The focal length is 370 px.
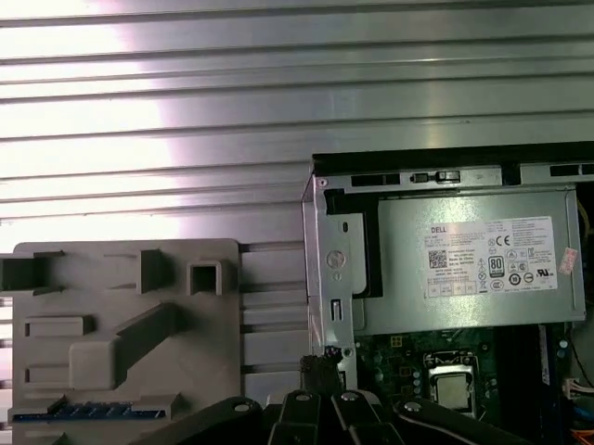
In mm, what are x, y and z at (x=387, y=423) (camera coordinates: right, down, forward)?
(25, 54, 100)

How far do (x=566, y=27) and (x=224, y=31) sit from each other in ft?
1.16

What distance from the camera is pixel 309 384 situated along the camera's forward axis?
14.4cm

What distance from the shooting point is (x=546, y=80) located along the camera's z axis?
0.38 meters

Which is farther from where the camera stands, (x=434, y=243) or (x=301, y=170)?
(x=301, y=170)

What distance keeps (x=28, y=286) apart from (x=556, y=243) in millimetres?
424

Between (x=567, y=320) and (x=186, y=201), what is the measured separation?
31.6 cm

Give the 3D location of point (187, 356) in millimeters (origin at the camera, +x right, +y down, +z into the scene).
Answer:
(-104, 124, 353)

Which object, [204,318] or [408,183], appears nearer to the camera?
[408,183]

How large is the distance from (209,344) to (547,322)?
27.6cm

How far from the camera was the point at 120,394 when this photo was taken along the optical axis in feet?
1.15

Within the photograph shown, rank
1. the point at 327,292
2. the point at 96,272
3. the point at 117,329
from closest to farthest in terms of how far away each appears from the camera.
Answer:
the point at 327,292 < the point at 117,329 < the point at 96,272

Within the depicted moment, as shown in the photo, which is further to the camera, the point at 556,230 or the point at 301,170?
the point at 301,170

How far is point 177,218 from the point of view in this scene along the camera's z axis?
0.36 meters

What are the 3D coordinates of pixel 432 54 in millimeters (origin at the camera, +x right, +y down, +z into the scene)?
(140, -178, 374)

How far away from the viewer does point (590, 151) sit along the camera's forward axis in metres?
0.20

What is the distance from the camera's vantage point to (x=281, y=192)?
36.5cm

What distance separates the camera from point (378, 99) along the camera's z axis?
0.37 m

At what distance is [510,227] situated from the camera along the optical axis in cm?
21.1

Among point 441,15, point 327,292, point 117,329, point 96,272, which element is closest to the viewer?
point 327,292

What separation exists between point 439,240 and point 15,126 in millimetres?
408

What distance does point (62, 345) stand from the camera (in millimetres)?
349

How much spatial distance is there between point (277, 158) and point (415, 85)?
0.16m
